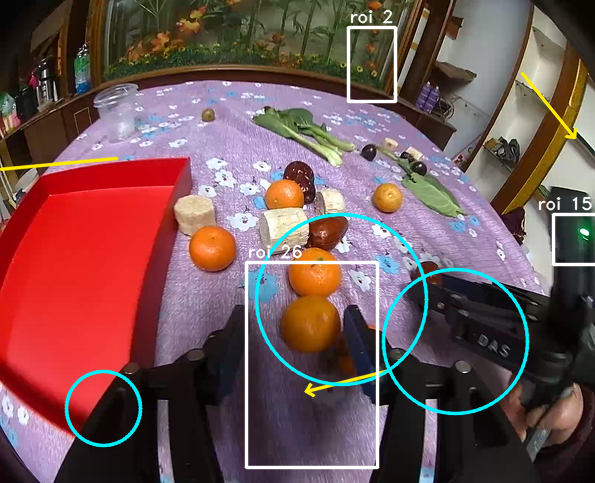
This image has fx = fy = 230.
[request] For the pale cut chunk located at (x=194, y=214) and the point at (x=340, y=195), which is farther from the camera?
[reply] point at (x=340, y=195)
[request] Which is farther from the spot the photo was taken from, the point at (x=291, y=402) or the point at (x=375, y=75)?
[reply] point at (x=375, y=75)
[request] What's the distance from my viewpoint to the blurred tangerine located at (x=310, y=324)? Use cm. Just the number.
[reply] 12.0
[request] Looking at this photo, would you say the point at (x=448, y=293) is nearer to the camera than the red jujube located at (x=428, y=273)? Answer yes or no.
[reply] yes
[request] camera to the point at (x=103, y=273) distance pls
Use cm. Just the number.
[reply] 13.2
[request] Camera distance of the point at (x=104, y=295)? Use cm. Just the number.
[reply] 12.2
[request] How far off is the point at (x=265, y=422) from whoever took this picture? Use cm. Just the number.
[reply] 10.3
